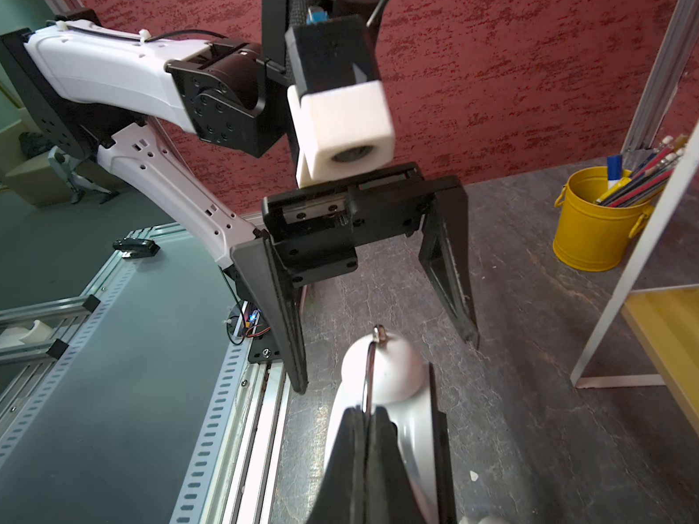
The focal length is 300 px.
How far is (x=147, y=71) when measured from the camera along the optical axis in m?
0.247

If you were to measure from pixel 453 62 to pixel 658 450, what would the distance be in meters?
0.602

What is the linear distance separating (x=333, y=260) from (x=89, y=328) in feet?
2.363

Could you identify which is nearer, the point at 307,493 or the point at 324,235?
the point at 324,235

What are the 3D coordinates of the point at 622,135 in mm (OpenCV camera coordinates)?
(603, -260, 619)

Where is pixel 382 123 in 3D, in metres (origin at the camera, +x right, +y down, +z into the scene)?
(0.013, -0.048, 0.110)

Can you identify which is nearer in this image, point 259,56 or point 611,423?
point 259,56

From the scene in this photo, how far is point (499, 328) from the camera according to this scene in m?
0.422

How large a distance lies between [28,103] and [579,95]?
845 mm

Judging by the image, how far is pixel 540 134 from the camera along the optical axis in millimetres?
626

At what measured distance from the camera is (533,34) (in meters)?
0.509

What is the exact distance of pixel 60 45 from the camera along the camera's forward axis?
0.894 feet

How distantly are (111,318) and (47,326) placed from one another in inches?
6.17

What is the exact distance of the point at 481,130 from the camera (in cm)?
62.9

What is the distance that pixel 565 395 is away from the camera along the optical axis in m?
0.346

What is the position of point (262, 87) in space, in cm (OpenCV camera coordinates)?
(-6.3, -11.9, 21.8)

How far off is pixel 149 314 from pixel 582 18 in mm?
974

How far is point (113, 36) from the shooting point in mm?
266

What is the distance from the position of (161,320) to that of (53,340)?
0.210 meters

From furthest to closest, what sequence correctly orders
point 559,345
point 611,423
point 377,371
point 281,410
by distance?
point 281,410, point 559,345, point 611,423, point 377,371

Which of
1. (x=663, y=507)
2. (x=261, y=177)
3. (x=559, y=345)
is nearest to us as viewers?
(x=663, y=507)

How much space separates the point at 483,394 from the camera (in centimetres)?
37.3

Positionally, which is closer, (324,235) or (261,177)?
(324,235)
